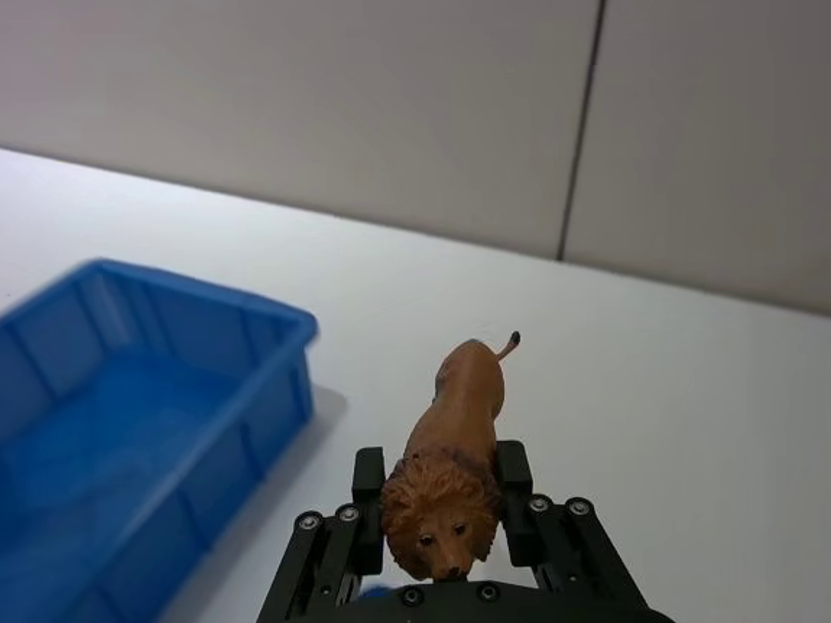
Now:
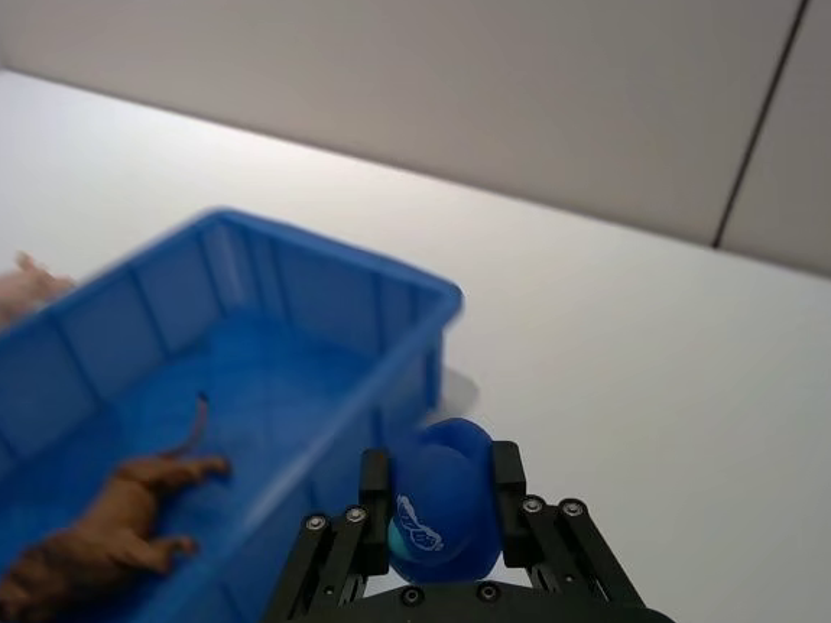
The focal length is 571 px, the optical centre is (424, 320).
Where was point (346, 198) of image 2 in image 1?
[226, 236]
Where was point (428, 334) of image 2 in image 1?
[288, 357]
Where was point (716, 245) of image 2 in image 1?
[560, 258]
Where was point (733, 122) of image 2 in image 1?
[552, 153]
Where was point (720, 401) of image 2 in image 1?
[549, 390]
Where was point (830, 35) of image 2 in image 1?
[610, 84]
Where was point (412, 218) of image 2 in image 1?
[289, 252]
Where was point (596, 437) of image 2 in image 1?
hidden
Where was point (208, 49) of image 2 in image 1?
[81, 99]
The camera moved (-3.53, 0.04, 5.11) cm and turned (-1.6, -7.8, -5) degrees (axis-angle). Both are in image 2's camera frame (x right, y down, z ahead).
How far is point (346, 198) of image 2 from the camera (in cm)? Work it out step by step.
Same point in image 1: (226, 236)
Lens distortion: small
Corrected for the turn = (226, 236) rotated by (1.6, 7.8, 5) degrees = (317, 210)
Disparity in x = 317 − 346 = -29 px
Pixels from centre = 317 − 424 = -107 px
Depth = (focal length × move right − pixels from centre × move ahead) / disparity = (571 × (-3.53) − (-107) × 5.11) / (-29) = (-2015.63 − (-546.77)) / (-29) = -1468.86 / (-29) = 50.7 cm
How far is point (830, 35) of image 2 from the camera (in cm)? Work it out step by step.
Same point in image 1: (610, 84)
Lens distortion: small
Corrected for the turn = (610, 84) rotated by (1.6, 7.8, 5) degrees = (726, 72)
Disparity in x = 726 − 830 = -104 px
Pixels from centre = 726 − 424 = 302 px
Depth = (focal length × move right − pixels from centre × move ahead) / disparity = (571 × (-3.53) − 302 × 5.11) / (-104) = (-2015.63 − 1543.22) / (-104) = -3558.85 / (-104) = 34.2 cm
